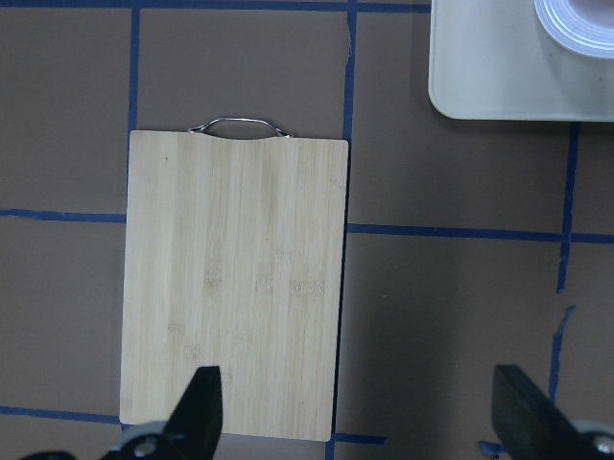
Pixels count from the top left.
viewer distance to pixel [90, 46] ... 503 mm
pixel [230, 274] → pixel [545, 310] length ... 344 mm
pixel [172, 121] z-depth ... 500 mm
pixel [576, 45] camera distance ... 463 mm
pixel [230, 274] camera range ... 493 mm
depth to pixel [545, 310] ... 478 mm
